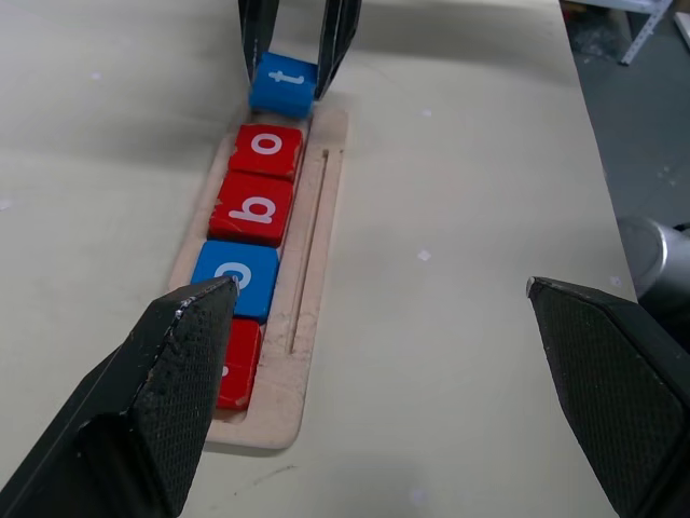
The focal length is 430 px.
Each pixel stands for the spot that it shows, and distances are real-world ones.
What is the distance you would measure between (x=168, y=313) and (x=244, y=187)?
0.399 feet

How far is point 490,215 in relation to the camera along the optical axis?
20.2cm

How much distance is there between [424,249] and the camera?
0.619 feet

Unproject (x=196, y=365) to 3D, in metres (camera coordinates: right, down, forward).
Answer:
(-0.027, 0.019, 0.077)

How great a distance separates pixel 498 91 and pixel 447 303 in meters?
0.151

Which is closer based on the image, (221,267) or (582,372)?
(582,372)

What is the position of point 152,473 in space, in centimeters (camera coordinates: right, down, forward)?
(-2.8, 3.1, 6.2)

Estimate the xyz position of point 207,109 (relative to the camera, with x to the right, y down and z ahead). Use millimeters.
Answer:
(-71, -80, 221)

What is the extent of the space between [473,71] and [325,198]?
141 millimetres

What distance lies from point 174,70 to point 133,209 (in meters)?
0.097

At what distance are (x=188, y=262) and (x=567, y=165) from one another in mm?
197

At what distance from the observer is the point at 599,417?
7.3cm

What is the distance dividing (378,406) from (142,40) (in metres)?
0.241

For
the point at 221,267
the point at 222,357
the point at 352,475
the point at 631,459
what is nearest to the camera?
the point at 631,459

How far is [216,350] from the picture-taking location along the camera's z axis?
8.8cm

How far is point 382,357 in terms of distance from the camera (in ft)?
0.528

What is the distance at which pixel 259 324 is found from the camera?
0.523 ft

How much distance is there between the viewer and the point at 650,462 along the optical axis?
61mm

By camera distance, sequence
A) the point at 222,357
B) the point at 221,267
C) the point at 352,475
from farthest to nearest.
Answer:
1. the point at 221,267
2. the point at 352,475
3. the point at 222,357

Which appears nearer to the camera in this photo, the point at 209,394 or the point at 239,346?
the point at 209,394

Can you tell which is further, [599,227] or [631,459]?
[599,227]

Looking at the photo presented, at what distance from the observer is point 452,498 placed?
13.7cm

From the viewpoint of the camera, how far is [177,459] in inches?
2.71
